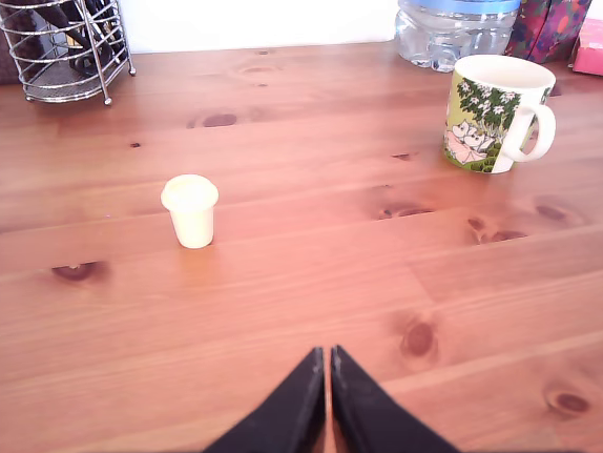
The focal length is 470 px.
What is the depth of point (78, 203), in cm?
36.5
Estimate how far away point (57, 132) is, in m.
0.444
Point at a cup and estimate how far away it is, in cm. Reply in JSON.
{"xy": [498, 97], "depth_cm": 39.0}
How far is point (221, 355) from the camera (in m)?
0.264
